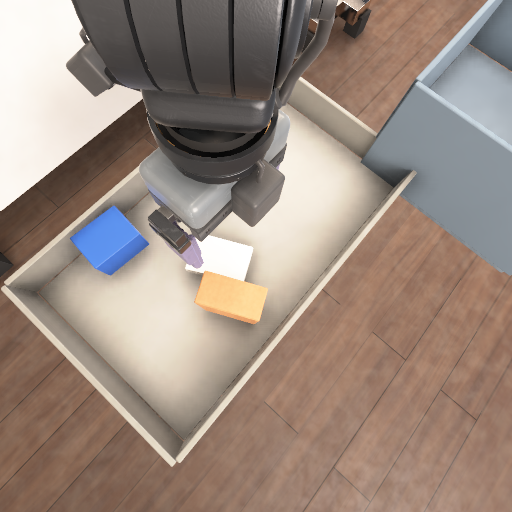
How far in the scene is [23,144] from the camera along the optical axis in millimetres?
778

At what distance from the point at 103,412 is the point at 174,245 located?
3.053 feet

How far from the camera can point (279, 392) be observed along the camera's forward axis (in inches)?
37.03

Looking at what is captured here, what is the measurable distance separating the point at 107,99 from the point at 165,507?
120.6 cm

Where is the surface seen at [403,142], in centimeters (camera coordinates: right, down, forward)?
(21.6, -16.6, 43.1)

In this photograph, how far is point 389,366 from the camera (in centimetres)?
98.1

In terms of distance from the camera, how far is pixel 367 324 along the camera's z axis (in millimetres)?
1013

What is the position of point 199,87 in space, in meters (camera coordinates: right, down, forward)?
(-0.020, -0.060, 0.105)

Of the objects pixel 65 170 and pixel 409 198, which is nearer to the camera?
pixel 409 198

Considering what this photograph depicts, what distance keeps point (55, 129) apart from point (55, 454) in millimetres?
935

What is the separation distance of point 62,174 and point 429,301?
1414mm

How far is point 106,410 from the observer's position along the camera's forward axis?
2.951 ft

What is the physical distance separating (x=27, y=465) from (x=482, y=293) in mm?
1569

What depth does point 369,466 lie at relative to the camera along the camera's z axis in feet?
2.955

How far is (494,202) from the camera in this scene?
40.4 centimetres

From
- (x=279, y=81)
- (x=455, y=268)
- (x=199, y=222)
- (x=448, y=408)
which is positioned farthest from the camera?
(x=455, y=268)

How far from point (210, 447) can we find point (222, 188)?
95.1cm

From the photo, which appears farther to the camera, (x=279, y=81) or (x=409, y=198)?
(x=409, y=198)

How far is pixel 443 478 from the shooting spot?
904 mm

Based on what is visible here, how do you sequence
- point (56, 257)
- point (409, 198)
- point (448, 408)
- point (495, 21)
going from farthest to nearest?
point (448, 408), point (495, 21), point (409, 198), point (56, 257)

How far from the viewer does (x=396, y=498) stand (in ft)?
2.896

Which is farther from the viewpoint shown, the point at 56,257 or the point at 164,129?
the point at 56,257

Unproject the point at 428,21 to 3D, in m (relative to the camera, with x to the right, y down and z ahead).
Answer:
(0.822, -1.118, 1.402)
